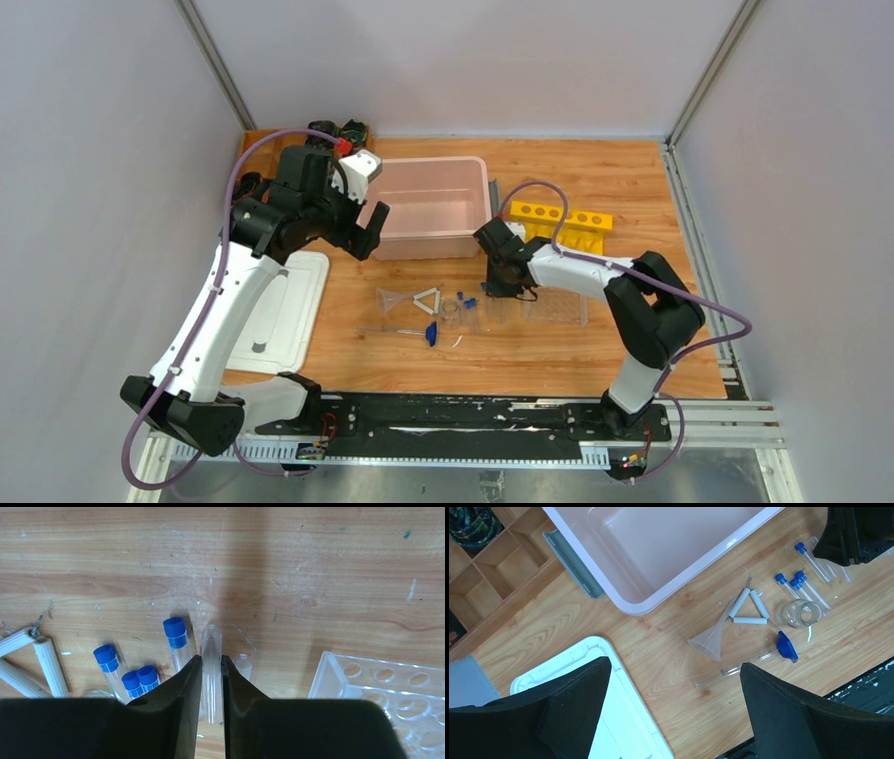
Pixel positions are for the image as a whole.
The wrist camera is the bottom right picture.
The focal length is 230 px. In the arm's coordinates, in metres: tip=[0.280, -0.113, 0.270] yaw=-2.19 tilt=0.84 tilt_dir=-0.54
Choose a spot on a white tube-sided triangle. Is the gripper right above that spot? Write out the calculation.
White tube-sided triangle: pixel (749, 610)
Spot straight below the gripper: (688, 641)
Gap right in the picture ≈ 0.105 m
Gap up in the picture ≈ 0.056 m
Picture right, in the arm's axes = (cos(yaw), sin(yaw)) = (cos(-2.19), sin(-2.19)) = (-0.580, -0.814)
Picture up, in the arm's axes = (-sin(yaw), cos(yaw)) = (0.814, -0.580)
Move = gap right × picture right + gap up × picture up = 0.105 × (-0.580, -0.814) + 0.056 × (0.814, -0.580) = (-0.015, -0.118) m
Target = tip + move = (0.280, -0.113) + (-0.015, -0.118) = (0.265, -0.231) m
Distance to move = √((-0.015)² + (-0.118)²) = 0.119 m
Lined up (within 0.02 m)? 0.119 ≥ 0.02, so no
